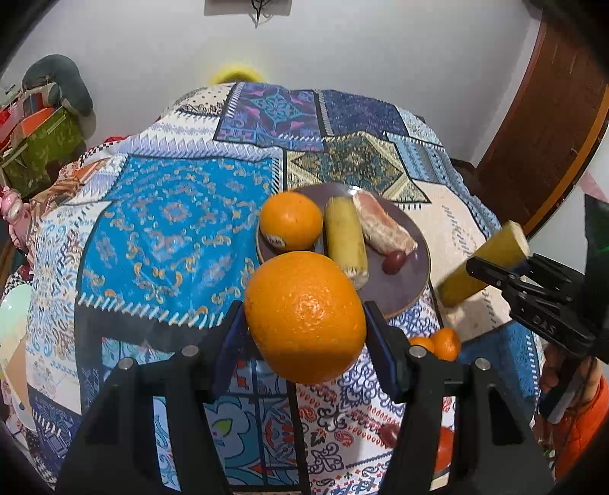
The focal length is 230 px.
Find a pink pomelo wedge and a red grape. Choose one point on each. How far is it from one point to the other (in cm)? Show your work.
Pink pomelo wedge: pixel (382, 229), depth ≈ 24.5 cm
Red grape: pixel (394, 262), depth ≈ 22.8 cm
Gap across the image ≈ 3.6 cm
Depth gap = 24.5 - 22.8 = 1.7 cm
Total distance = sqrt(gap across the image^2 + depth gap^2) = sqrt(3.6^2 + 1.7^2) = 4.0 cm
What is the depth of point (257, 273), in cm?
10.6
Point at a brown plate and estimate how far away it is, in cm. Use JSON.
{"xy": [413, 282], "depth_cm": 22.2}
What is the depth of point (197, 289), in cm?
19.9
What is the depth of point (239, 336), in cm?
9.4
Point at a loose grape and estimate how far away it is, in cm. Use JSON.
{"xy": [388, 434], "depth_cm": 14.0}
